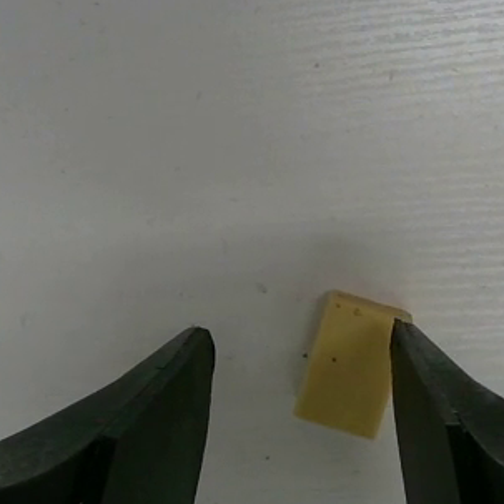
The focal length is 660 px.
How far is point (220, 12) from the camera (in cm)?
16.3
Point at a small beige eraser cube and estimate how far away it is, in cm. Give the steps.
Location: (345, 395)
Edge pixels: (334, 428), (371, 301)
Apparent size = sqrt((371 - 334)^2 + (428 - 301)^2) = 132 px
Actual size: about 3.4 cm
Depth = focal length * actual size / apparent size = 660 * 3.4 / 132 = 17.0 cm
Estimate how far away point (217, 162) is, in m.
0.168
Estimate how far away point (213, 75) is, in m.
0.165
